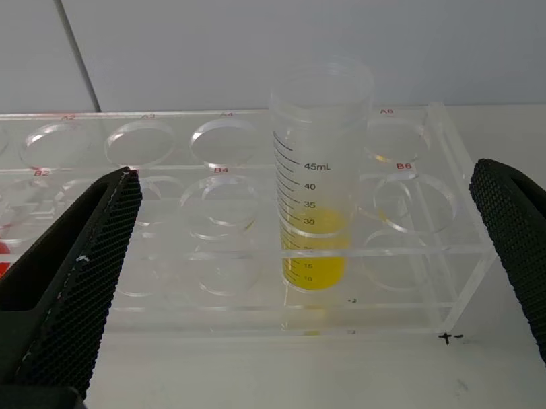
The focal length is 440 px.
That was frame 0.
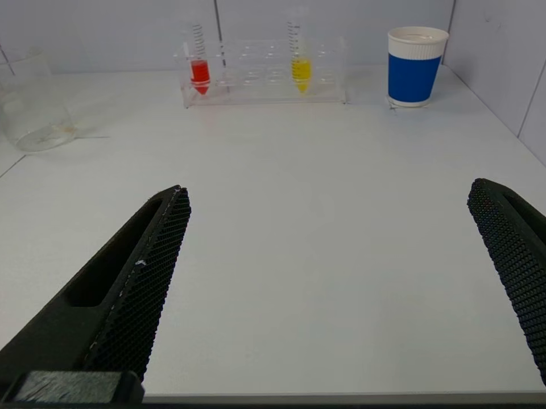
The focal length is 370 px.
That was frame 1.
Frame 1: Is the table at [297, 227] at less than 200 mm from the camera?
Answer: No.
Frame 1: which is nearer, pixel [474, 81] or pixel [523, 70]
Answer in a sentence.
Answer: Of pixel [474, 81] and pixel [523, 70], the camera is closer to pixel [523, 70].
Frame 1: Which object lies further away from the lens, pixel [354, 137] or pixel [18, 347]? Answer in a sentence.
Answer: Comparing pixel [18, 347] and pixel [354, 137], the more distant object is pixel [354, 137].
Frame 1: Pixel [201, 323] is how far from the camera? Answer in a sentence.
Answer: The photo places pixel [201, 323] at a depth of 259 mm.
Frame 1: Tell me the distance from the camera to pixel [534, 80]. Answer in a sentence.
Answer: The distance from the camera to pixel [534, 80] is 392 mm.
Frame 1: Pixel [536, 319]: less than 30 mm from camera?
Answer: No.
